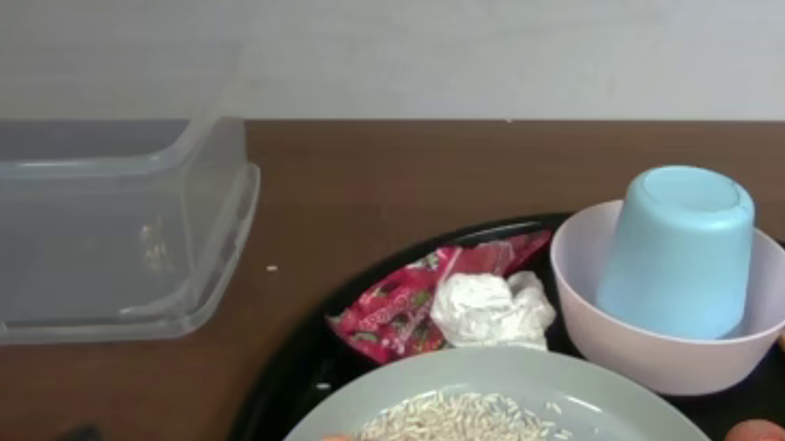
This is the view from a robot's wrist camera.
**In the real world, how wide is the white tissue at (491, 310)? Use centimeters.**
3.6 cm.

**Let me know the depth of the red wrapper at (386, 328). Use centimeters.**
36.0 cm.

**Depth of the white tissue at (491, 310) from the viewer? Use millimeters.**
347 mm.

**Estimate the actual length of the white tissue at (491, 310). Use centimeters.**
6.1 cm.

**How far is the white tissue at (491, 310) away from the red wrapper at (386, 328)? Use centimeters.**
5.6 cm.

